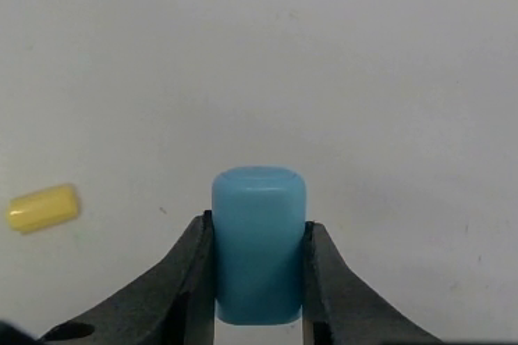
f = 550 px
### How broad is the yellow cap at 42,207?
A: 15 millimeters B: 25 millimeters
B

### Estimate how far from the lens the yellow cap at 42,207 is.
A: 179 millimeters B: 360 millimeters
B

